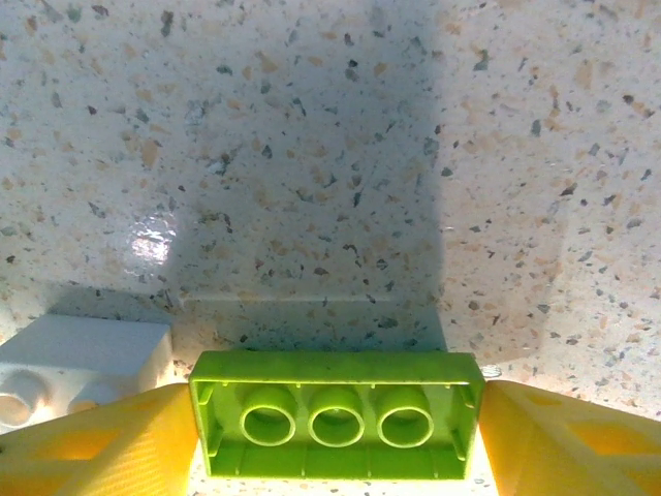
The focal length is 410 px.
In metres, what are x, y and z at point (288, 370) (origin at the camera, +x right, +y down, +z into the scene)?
(-0.010, 0.027, 0.091)

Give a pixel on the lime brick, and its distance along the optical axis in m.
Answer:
(337, 413), 0.097 m

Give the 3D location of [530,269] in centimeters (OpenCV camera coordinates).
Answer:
(4.5, 0.4, 9.1)

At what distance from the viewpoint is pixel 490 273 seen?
0.091m

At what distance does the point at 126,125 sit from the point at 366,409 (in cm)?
8.1

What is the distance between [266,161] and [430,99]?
35 millimetres

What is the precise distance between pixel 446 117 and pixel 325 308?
0.049 meters

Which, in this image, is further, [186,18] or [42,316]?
[42,316]

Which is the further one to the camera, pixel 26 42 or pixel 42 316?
pixel 42 316

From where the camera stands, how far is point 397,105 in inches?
3.09

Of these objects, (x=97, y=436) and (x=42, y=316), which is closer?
(x=97, y=436)

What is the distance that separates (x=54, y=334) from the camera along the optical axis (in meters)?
0.094

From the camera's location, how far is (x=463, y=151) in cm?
8.1

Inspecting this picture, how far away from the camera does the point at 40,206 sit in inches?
3.47

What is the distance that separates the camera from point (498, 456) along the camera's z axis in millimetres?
84

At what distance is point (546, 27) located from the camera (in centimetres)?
7.3

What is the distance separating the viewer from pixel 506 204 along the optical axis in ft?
0.279
